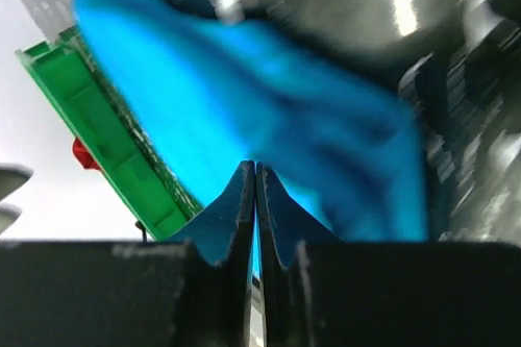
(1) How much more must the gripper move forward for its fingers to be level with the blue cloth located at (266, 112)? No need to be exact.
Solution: The blue cloth located at (266, 112) is 2 centimeters ahead.
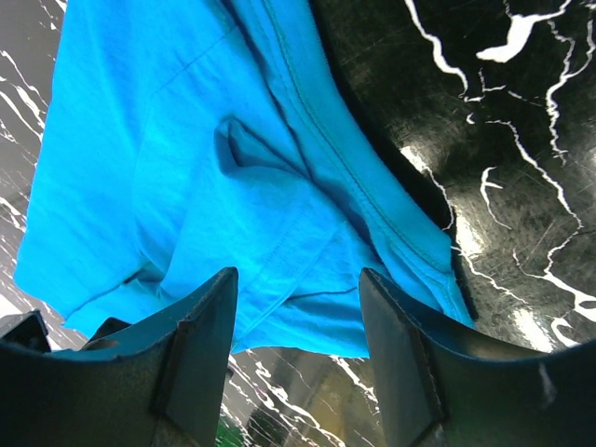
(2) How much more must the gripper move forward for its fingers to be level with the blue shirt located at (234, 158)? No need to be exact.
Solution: The blue shirt located at (234, 158) is 6 centimeters ahead.
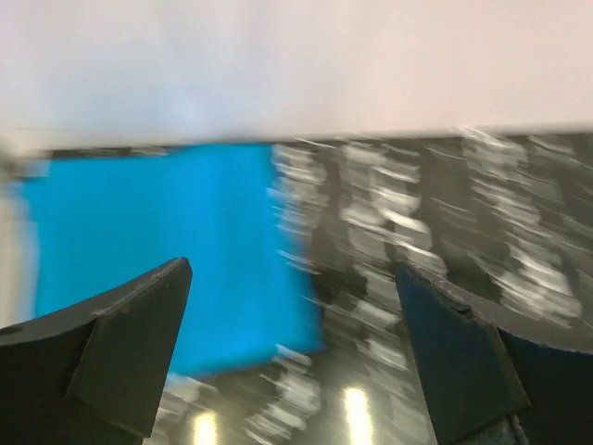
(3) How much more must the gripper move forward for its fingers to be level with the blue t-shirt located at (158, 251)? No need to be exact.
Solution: The blue t-shirt located at (158, 251) is 12 centimeters ahead.
